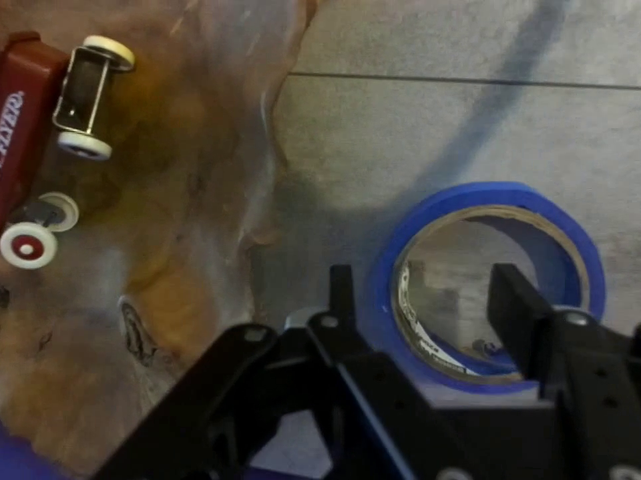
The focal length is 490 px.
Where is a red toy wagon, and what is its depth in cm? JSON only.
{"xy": [43, 89], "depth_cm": 19.0}
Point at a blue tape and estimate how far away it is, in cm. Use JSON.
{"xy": [482, 194], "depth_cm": 21.2}
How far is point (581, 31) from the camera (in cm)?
19.4
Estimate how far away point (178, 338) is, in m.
0.221
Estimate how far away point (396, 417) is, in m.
0.084
